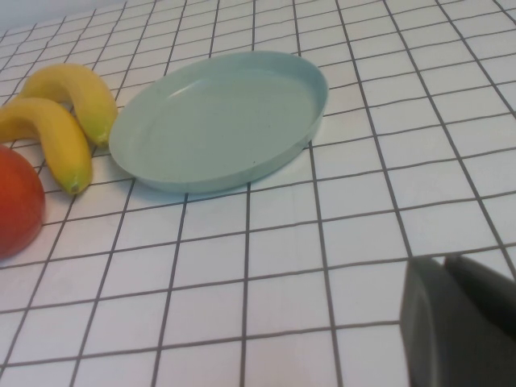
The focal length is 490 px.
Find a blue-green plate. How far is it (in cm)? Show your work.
Position in the image: (222, 121)
Edges: (114, 158), (326, 87)
Size in pixels = √((326 - 114)² + (158 - 87)²) = 224 px
Physical size ≈ 18.9 cm
Distance from the camera = focal length · physical size / size in pixels = 490 · 18.9 / 224 = 41.3 cm
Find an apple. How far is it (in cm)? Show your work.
Position in the image: (22, 197)
Edges: (22, 156), (22, 249)
Size in pixels = 249 - 156 = 93 px
Physical size ≈ 7.2 cm
Distance from the camera = focal length · physical size / size in pixels = 490 · 7.2 / 93 = 37.9 cm
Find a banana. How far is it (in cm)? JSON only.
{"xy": [40, 118], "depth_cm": 42.6}
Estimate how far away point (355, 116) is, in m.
0.415
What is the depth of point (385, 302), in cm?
26.8
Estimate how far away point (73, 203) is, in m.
0.403
